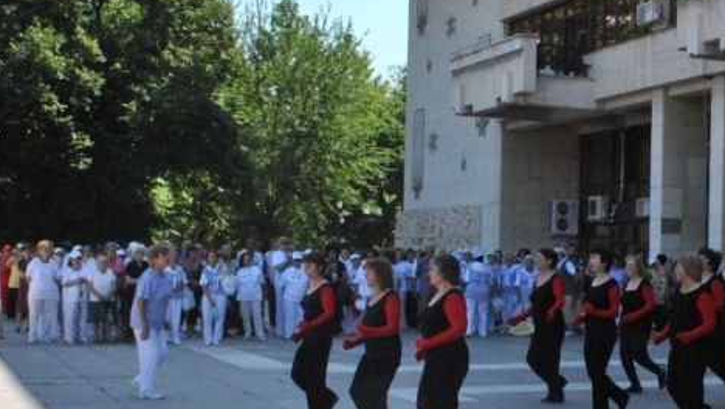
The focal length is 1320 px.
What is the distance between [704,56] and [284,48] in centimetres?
3132

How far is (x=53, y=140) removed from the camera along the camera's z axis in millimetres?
42016

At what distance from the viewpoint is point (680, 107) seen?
3021cm

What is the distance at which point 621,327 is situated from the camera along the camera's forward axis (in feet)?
43.4

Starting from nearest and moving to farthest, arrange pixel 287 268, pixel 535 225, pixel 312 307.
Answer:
pixel 312 307 → pixel 287 268 → pixel 535 225

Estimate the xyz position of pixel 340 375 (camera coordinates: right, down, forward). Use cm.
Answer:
(-27, 212, 1650)

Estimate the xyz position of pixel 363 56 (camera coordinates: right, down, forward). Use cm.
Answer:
(8, -616, 5547)

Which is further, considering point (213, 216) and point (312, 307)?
point (213, 216)

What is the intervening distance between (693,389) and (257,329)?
13974mm

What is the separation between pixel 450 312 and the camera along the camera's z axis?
993cm

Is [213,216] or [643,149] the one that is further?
[213,216]

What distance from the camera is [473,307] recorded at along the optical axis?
25922 mm

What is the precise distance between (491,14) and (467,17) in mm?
1584

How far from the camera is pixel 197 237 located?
5718cm

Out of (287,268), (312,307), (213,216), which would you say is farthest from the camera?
(213,216)

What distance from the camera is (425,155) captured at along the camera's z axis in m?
41.0

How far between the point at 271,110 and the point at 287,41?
2966 millimetres

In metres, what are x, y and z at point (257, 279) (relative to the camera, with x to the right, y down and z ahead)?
(-1.78, 1.30, 23.24)

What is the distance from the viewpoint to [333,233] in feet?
205

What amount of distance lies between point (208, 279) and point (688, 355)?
12.9 m

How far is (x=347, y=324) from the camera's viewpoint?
82.8 ft

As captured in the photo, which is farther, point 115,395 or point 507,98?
point 507,98

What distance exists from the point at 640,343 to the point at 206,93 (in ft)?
99.3
